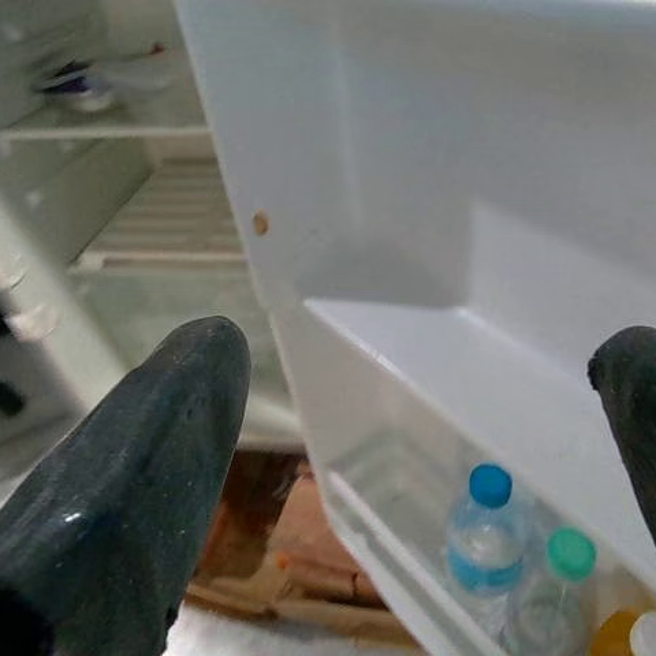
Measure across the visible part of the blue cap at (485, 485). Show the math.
Real span ≈ 3.0 cm
Opposite edges: (469, 485), (511, 485)
Span in pixels = 511 - 469 = 42 px
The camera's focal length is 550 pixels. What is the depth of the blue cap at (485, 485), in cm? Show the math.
Distance from the camera = focal length · real span / span in pixels = 550 · 3.0 / 42 = 39.3 cm
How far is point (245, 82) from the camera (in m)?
0.307
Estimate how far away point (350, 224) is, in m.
0.376
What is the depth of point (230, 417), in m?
0.089
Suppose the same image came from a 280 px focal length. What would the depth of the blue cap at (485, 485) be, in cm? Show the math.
Distance from the camera = focal length · real span / span in pixels = 280 · 3.0 / 42 = 20.0 cm
